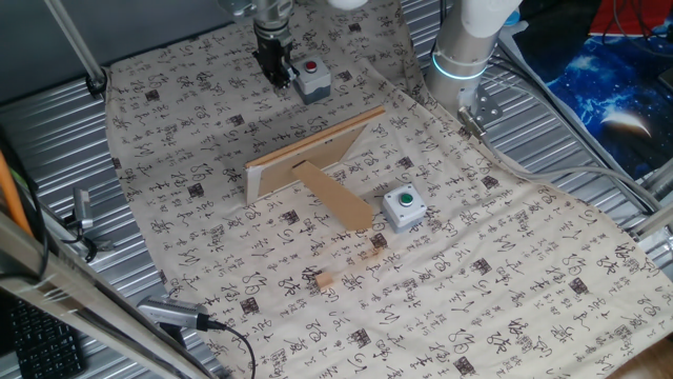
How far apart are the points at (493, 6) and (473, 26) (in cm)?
5.7
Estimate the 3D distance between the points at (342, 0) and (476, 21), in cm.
29.5
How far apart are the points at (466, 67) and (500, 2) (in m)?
0.18
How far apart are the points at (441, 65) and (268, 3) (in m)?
0.41
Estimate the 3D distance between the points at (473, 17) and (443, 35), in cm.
10.9
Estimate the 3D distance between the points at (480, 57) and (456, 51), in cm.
5.4
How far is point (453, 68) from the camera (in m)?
1.06
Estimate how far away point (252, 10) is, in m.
0.91
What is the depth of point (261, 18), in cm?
92.0
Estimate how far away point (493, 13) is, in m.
0.92
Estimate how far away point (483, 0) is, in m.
0.89
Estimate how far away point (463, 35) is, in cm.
98.0
